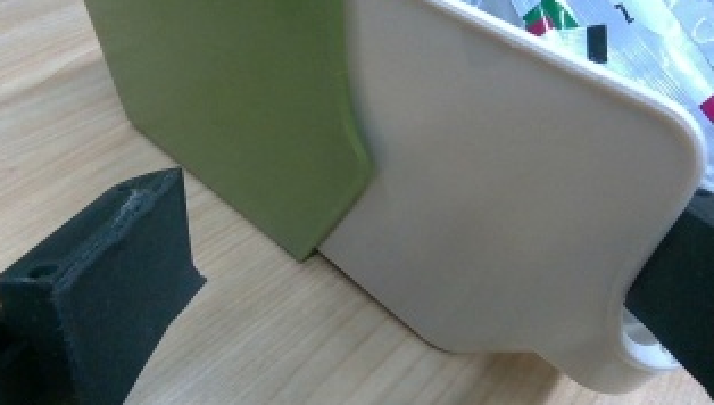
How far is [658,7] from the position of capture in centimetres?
15.2

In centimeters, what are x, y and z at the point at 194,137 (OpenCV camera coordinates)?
(-6.2, -2.5, 18.7)

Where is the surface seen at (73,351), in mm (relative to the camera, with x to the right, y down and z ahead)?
(-36, 19, 63)

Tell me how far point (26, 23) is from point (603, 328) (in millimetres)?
350

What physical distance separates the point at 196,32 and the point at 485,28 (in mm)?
98

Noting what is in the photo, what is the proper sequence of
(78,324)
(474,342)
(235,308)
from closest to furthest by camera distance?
(78,324) < (474,342) < (235,308)

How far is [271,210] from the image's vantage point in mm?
174

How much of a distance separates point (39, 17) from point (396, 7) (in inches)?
12.35

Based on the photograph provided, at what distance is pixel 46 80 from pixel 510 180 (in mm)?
263

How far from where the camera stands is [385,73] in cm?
9.4

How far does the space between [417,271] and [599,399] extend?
0.074 metres

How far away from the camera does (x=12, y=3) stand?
0.315 metres

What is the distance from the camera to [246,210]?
190 millimetres

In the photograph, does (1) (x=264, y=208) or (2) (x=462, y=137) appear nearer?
(2) (x=462, y=137)

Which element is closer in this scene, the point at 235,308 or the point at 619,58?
the point at 619,58

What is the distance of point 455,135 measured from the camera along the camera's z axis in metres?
0.091

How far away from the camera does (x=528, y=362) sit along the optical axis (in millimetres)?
162

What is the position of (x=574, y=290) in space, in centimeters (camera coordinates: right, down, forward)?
(4.1, 1.6, 9.3)

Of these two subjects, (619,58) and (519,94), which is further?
(619,58)

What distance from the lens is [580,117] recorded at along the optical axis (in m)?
0.073

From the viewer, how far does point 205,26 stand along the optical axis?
13.7 centimetres

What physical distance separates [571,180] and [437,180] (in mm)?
29

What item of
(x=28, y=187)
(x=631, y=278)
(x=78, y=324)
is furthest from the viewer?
(x=28, y=187)
